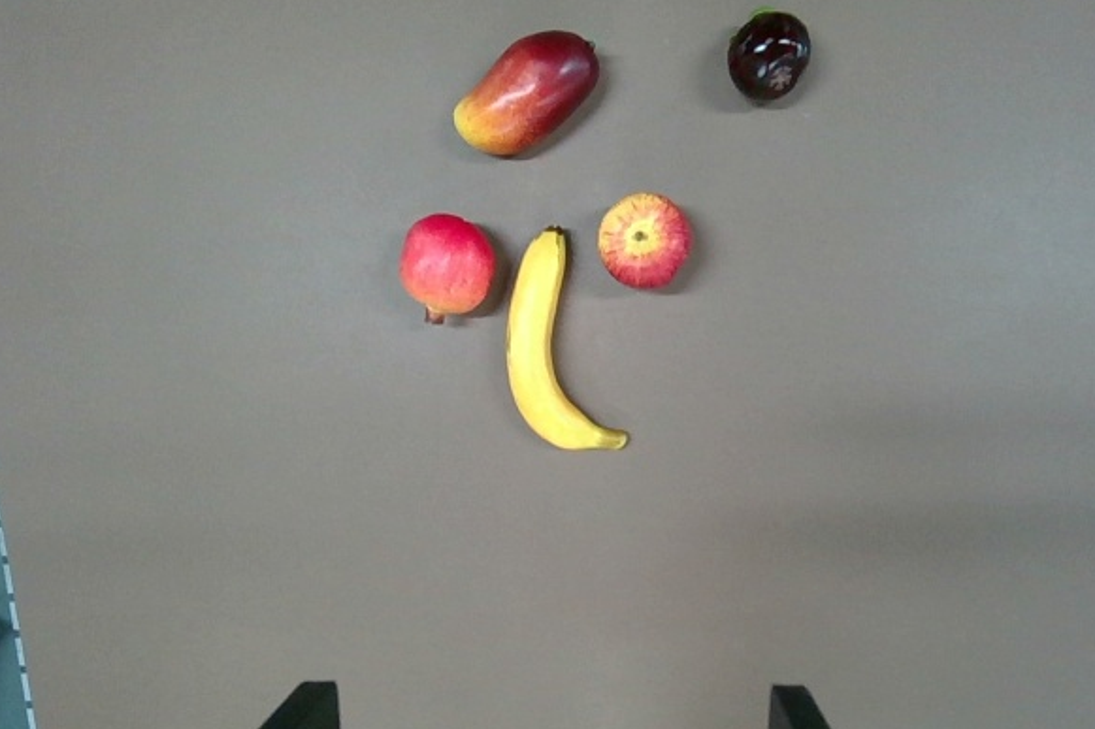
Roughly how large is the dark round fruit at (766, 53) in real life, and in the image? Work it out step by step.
Real size ≈ 5.6 cm
Opposite edges: (740, 29), (796, 80)
Size in the image = √((796 − 740)² + (80 − 29)²) = 76 px
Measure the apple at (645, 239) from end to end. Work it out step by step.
Real size ≈ 7.0 cm
Opposite edges: (611, 274), (678, 207)
Size in the image = √((678 − 611)² + (274 − 207)²) = 95 px
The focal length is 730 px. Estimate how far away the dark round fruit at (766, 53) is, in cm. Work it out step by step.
Depth = focal length × real size / size in the image = 730 × 5.6 / 76 = 53.8 cm
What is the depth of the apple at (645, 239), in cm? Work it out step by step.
Depth = focal length × real size / size in the image = 730 × 7.0 / 95 = 53.8 cm
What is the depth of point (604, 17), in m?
0.59
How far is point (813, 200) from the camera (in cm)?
59.3
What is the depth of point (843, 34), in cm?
57.0
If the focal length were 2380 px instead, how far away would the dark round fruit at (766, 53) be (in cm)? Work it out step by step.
Depth = focal length × real size / size in the image = 2380 × 5.6 / 76 = 175.4 cm
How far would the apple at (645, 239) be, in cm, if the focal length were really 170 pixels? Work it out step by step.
Depth = focal length × real size / size in the image = 170 × 7.0 / 95 = 12.5 cm
